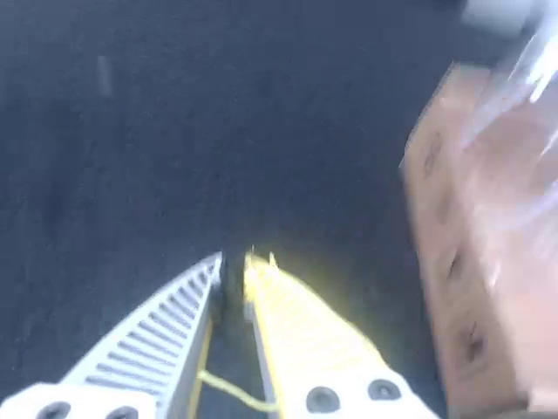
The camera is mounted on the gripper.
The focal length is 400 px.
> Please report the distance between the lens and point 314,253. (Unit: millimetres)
~214 millimetres
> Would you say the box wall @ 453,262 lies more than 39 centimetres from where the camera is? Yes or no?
no
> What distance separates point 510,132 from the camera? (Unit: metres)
~0.203 metres
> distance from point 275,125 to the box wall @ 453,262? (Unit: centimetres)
~13.4 centimetres
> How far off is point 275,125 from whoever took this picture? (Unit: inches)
~10.2 inches
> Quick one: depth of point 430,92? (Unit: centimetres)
~29.3 centimetres
